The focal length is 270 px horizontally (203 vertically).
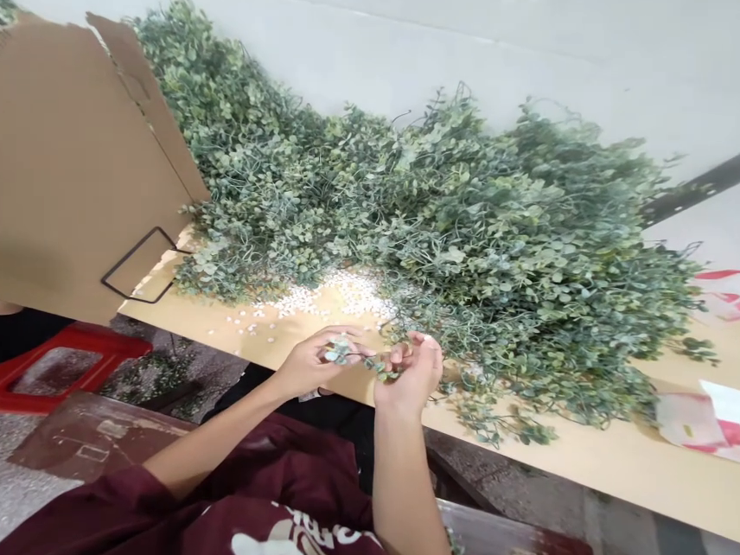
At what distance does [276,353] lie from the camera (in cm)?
41.2

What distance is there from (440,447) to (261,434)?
0.905m

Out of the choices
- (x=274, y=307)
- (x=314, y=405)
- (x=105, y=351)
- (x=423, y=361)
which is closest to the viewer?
(x=423, y=361)

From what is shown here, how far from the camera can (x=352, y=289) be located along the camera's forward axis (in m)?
0.519

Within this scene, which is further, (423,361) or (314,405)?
(314,405)

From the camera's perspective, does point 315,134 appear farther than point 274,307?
Yes

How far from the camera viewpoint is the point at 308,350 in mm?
327

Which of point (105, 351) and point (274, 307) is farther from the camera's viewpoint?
point (105, 351)

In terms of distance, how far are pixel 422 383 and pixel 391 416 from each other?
64mm

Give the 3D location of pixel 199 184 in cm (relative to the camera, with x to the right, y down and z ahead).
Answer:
(-30.4, -21.8, 45.1)

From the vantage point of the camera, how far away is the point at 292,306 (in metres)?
0.466

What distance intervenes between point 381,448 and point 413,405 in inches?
3.21

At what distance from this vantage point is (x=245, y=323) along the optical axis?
16.81 inches

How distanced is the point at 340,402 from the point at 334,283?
323mm

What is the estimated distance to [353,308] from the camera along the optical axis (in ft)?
1.619

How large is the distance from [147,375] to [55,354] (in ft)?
1.540

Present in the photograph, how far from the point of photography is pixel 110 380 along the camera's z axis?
910 mm

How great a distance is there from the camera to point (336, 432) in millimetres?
470

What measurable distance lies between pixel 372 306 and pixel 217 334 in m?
0.274

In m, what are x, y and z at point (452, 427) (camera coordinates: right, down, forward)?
(0.119, 0.297, 0.420)

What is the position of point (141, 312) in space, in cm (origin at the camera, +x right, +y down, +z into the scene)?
(-38.3, 7.9, 39.7)

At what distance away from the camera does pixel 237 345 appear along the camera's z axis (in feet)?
1.321

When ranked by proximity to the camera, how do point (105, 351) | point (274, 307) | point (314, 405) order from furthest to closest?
point (105, 351), point (314, 405), point (274, 307)
